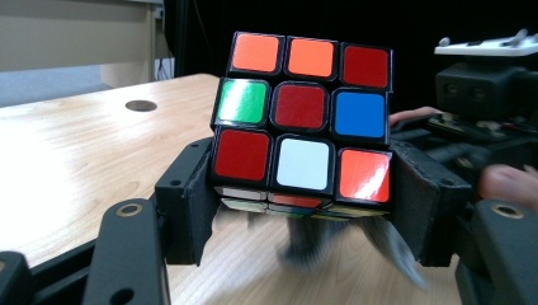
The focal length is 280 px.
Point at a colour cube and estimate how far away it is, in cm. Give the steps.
Pixel: (301, 155)
Edge pixels: (211, 121), (388, 131)
Apparent span = √((388 - 211)² + (131 - 121)²) = 177 px
Real span ≈ 5.9 cm
Distance from the camera = focal length × real span / apparent span = 280 × 5.9 / 177 = 9.3 cm
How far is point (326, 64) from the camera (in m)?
0.098
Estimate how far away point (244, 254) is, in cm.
24.3
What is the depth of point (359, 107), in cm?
9.2
